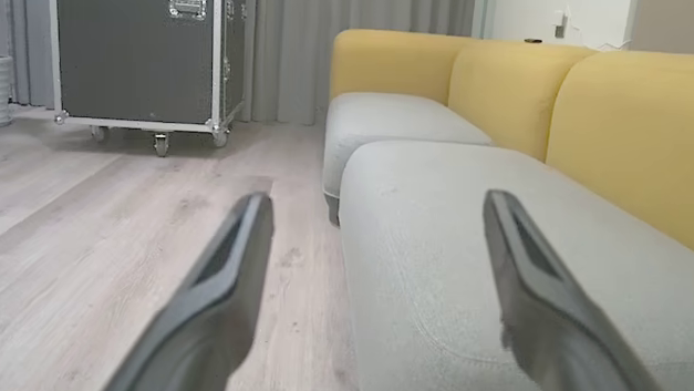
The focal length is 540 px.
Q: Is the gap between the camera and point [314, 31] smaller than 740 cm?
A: Yes.
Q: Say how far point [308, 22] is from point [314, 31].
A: Approximately 7 cm.
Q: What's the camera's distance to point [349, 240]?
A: Approximately 123 cm.
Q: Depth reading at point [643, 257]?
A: Approximately 82 cm.
